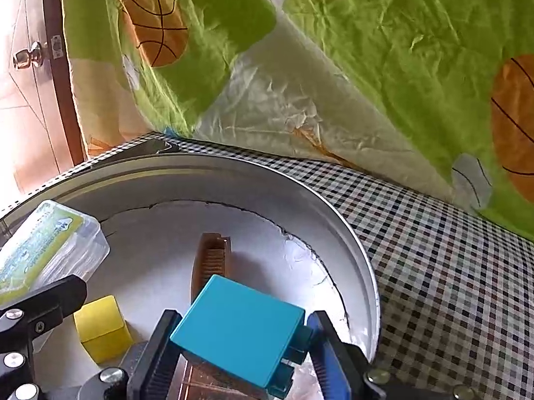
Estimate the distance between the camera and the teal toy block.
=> 9.7 centimeters
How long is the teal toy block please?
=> 4.3 centimeters
